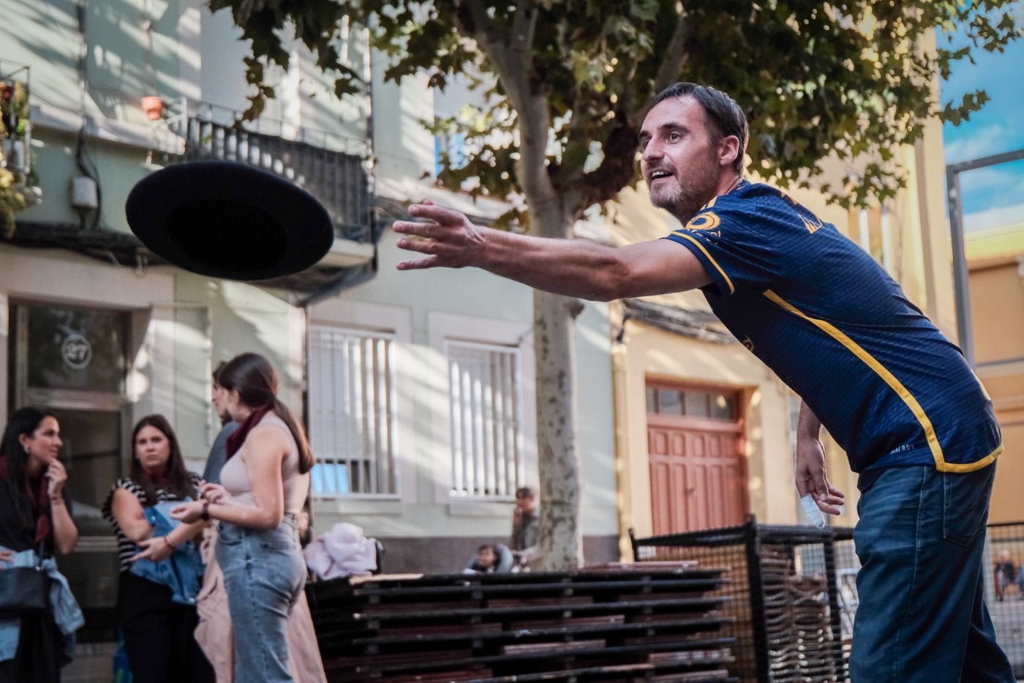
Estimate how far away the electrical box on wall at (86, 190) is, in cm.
1391.4
